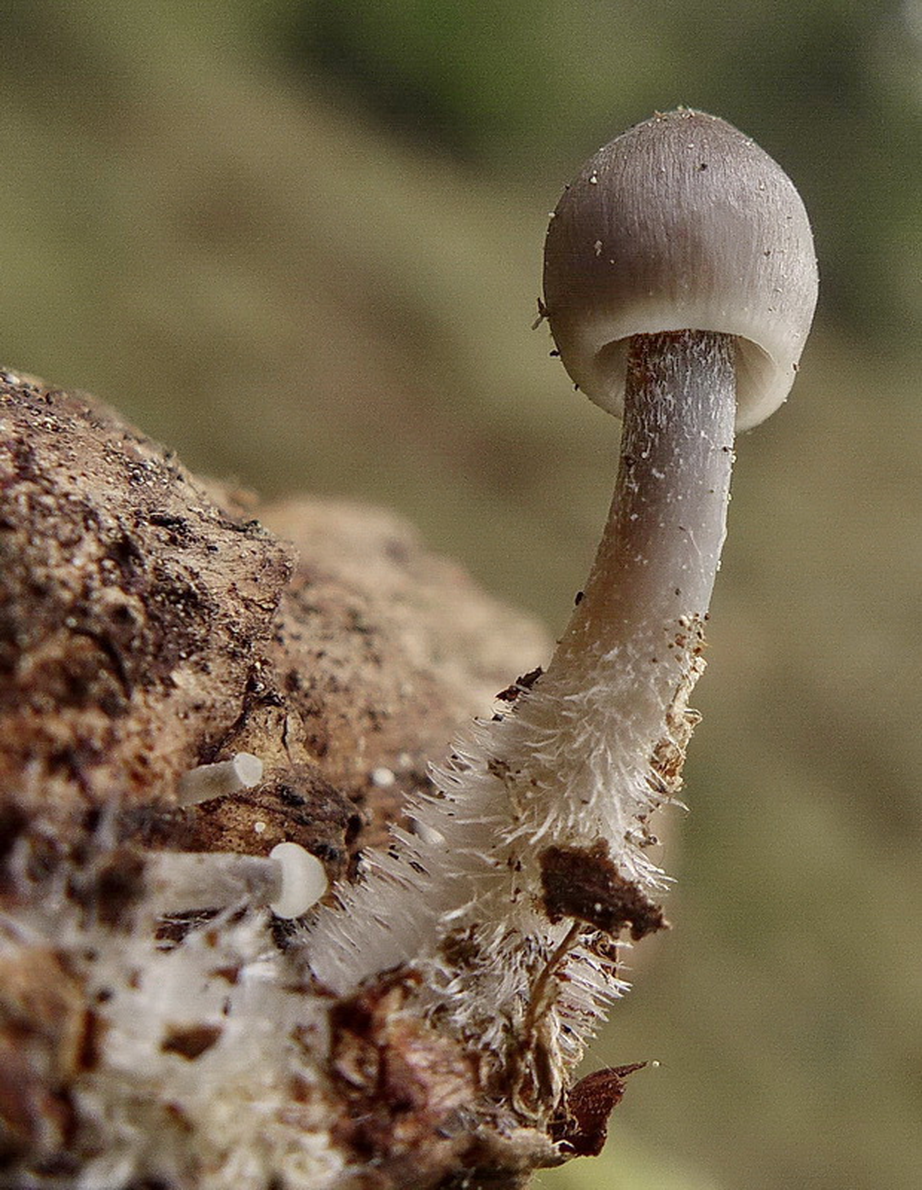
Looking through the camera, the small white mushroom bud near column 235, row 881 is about 4.8 centimetres away.
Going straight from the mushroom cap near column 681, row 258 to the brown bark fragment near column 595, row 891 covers 2.1 centimetres.
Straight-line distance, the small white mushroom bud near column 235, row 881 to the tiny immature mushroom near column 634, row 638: 1.5 centimetres.
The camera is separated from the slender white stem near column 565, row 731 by 5.3 centimetres.
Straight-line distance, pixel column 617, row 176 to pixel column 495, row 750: 2.0 centimetres.
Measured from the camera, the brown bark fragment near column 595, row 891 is 5.0 centimetres away.
